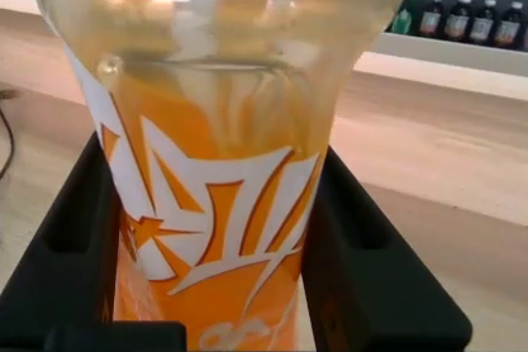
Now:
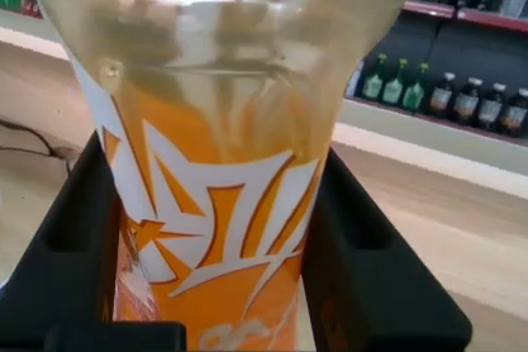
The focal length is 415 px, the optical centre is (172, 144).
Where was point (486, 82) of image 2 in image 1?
[476, 0]
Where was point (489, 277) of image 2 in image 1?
[353, 155]
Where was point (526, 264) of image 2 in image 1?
[379, 138]
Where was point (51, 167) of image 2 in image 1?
out of view
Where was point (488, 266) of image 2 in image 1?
[351, 145]
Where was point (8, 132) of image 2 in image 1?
out of view
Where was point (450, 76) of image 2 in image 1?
out of view
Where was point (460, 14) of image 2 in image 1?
out of view
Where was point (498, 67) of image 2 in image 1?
out of view
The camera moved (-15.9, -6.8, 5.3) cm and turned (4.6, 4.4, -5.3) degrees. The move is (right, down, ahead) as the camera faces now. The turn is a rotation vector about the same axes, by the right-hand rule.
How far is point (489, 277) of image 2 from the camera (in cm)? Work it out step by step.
Same point in image 1: (353, 155)
Lens distortion: small
Corrected for the turn = (353, 155) rotated by (-4.6, -4.4, 5.3) degrees = (314, 203)
Shift in x = 314 - 489 = -175 px
Pixels from centre = 314 - 172 = 142 px
Depth = (focal length · move right - pixels from centre · move ahead) / shift = (415 · (-15.9) - 142 · 5.3) / (-175) = (-6598.5 - 752.6) / (-175) = -7351.1 / (-175) = 42.0 cm
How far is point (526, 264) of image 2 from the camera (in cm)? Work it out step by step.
Same point in image 1: (379, 138)
Lens distortion: small
Corrected for the turn = (379, 138) rotated by (-4.6, -4.4, 5.3) degrees = (339, 188)
Shift in x = 339 - 526 = -187 px
Pixels from centre = 339 - 172 = 167 px
Depth = (focal length · move right - pixels from centre · move ahead) / shift = (415 · (-15.9) - 167 · 5.3) / (-187) = (-6598.5 - 885.1) / (-187) = -7483.6 / (-187) = 40.0 cm
